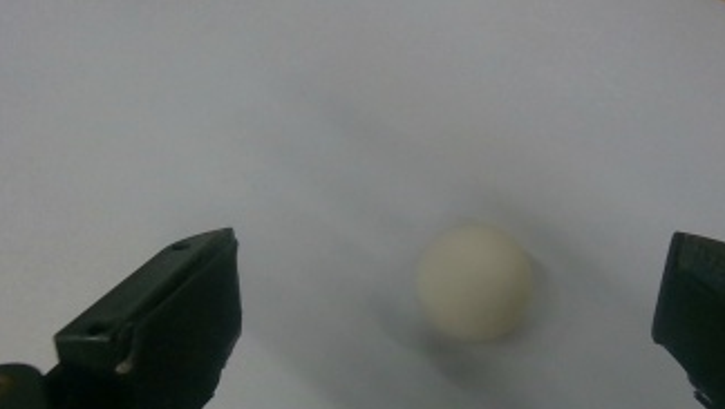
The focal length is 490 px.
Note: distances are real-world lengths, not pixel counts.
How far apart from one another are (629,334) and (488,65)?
0.14 meters

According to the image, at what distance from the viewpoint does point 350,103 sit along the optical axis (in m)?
0.23

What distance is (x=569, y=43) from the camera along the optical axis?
23.8cm

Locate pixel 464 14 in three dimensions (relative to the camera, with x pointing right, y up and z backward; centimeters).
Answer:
(5.3, 9.7, -24.9)

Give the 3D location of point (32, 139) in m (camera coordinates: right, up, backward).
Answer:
(-0.146, 0.029, -0.228)

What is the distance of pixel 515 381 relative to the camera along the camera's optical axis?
0.562ft

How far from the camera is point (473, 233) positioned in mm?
194

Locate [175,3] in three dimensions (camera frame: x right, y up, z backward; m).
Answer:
(-0.095, 0.103, -0.261)

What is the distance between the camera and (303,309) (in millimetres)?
187

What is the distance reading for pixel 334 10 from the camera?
0.26 metres

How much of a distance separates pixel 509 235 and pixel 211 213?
12.4 cm

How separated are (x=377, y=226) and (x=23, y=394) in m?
0.15

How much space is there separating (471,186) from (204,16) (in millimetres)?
161

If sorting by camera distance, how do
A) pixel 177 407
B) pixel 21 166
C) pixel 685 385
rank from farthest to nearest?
pixel 21 166 > pixel 685 385 > pixel 177 407

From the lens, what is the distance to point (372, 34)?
0.807 ft

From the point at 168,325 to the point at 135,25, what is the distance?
0.23m

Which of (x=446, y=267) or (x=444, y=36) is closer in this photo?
(x=446, y=267)

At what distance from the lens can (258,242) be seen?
20.1 centimetres

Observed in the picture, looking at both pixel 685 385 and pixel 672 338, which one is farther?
pixel 685 385

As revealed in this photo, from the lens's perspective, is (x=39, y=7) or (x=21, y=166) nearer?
(x=21, y=166)

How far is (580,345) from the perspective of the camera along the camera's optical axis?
17.5 centimetres

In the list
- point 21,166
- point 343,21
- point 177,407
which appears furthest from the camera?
point 343,21

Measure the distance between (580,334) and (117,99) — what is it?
0.744 ft
